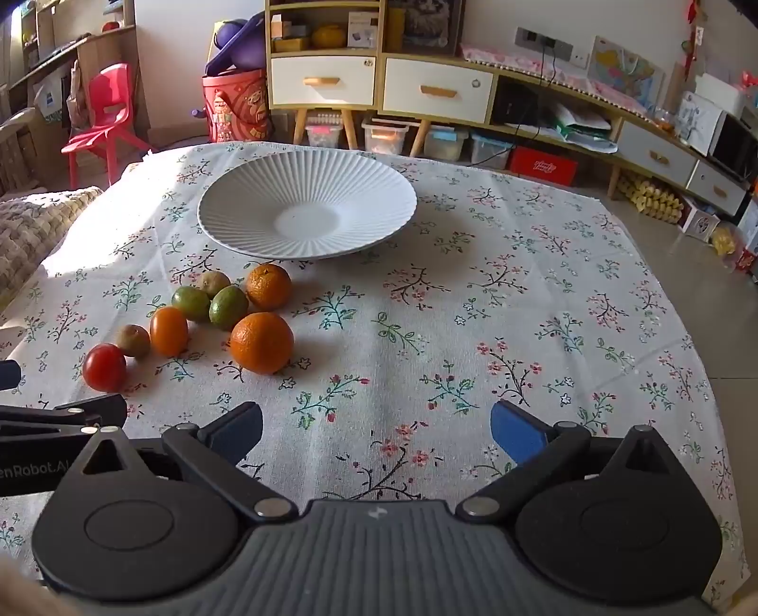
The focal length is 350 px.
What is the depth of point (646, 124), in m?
0.907
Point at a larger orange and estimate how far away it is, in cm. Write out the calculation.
Location: (261, 340)
Opposite edges: (232, 332), (291, 352)
Apparent size = √((291 − 232)² + (352 − 332)²) = 62 px
Actual size ≈ 4.1 cm
Depth = focal length × actual size ÷ apparent size = 350 × 4.1 ÷ 62 = 23.1 cm
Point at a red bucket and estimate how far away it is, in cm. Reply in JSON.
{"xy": [235, 99], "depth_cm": 102.9}
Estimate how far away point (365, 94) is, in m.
1.026
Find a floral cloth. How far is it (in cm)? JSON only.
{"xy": [511, 289], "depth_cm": 30.9}
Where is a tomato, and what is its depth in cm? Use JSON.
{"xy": [103, 368], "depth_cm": 19.3}
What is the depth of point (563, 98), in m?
1.029
